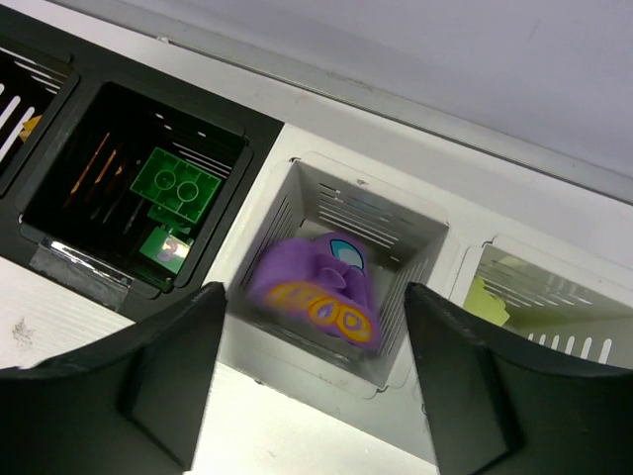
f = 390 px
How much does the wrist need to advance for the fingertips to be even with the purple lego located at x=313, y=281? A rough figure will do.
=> around 0.02m
